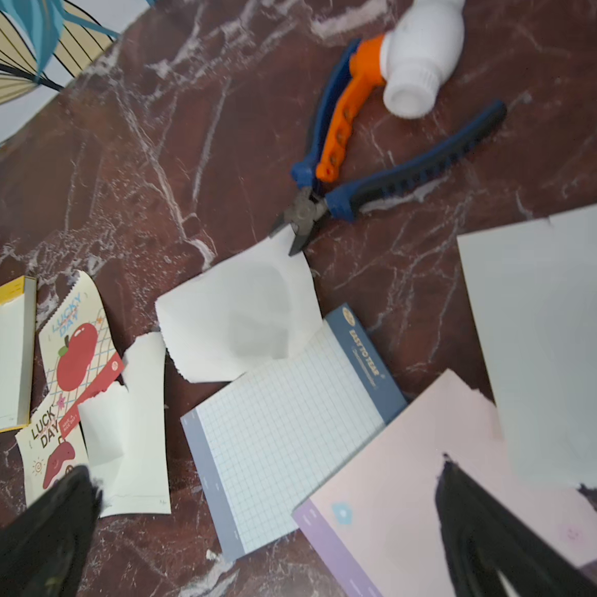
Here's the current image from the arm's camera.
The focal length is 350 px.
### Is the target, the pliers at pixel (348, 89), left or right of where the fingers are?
right

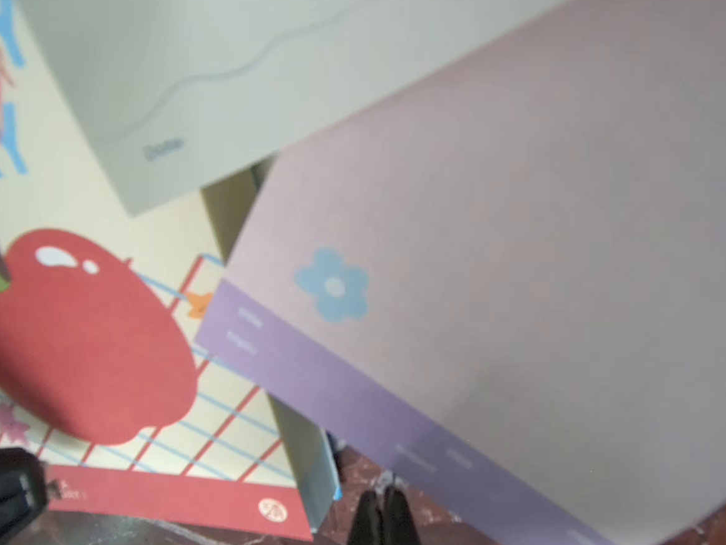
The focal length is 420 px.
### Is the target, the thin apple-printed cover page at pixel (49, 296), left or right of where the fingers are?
left

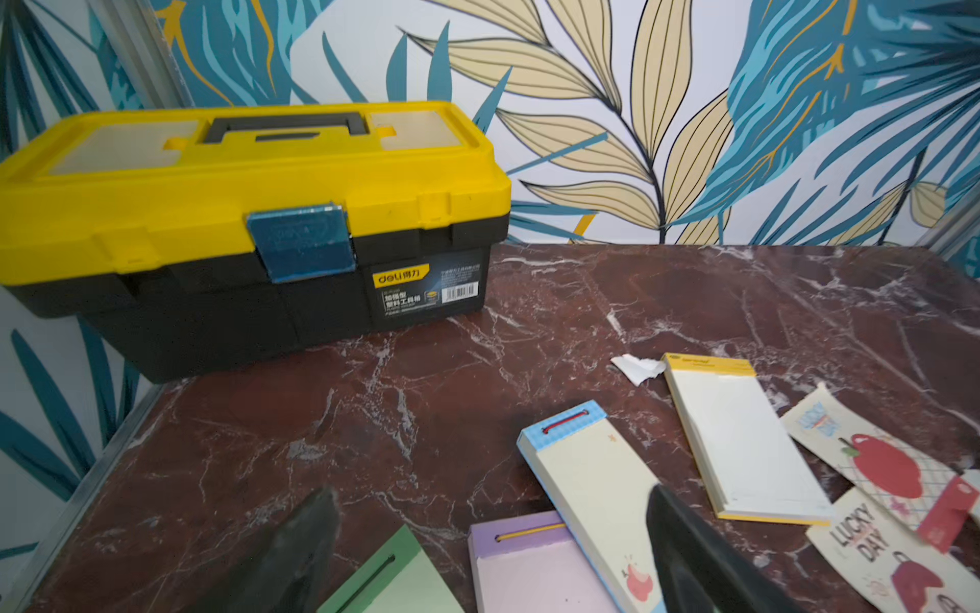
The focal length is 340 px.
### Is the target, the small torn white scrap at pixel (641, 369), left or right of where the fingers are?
right

